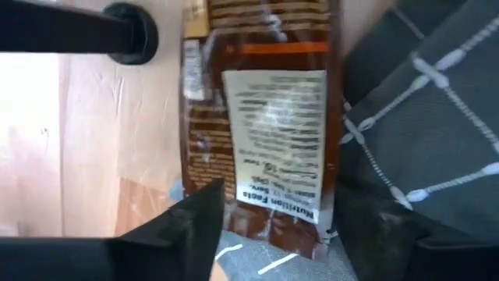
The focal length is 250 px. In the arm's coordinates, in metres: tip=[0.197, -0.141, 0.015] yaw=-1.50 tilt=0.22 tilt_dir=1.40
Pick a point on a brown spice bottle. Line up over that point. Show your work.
Brown spice bottle: at (261, 133)
Going straight down, the gripper lands at: (274, 186)
Offset right in the image ≈ -0.004 m
Offset up in the image ≈ 0.026 m
Image right, in the arm's axes = (cos(yaw), sin(yaw)) = (cos(-1.50), sin(-1.50)) = (0.071, -0.997)
Image up, in the arm's axes = (-sin(yaw), cos(yaw)) = (0.997, 0.071)
Move = offset right · image right + offset up · image up = -0.004 · (0.071, -0.997) + 0.026 · (0.997, 0.071) = (0.026, 0.006) m
New position = tip + move = (0.197, -0.141) + (0.026, 0.006) = (0.223, -0.135) m
Distance to move = √(0.026² + 0.006²) = 0.027 m
Lined up before moving (within 0.02 m)? 0.027 ≥ 0.02, so no
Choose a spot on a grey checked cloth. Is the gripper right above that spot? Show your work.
Grey checked cloth: at (437, 117)
Going straight down, the gripper lands at: (274, 186)
Offset right in the image ≈ 0.049 m
Offset up in the image ≈ 0.036 m
Image right, in the arm's axes = (cos(yaw), sin(yaw)) = (cos(-1.50), sin(-1.50)) = (0.071, -0.997)
Image up, in the arm's axes = (-sin(yaw), cos(yaw)) = (0.997, 0.071)
Move = offset right · image right + offset up · image up = 0.049 · (0.071, -0.997) + 0.036 · (0.997, 0.071) = (0.039, -0.046) m
New position = tip + move = (0.197, -0.141) + (0.039, -0.046) = (0.236, -0.187) m
Distance to move = √(0.039² + (-0.046)²) = 0.060 m
Lined up (within 0.02 m)? 0.060 ≥ 0.02, so no
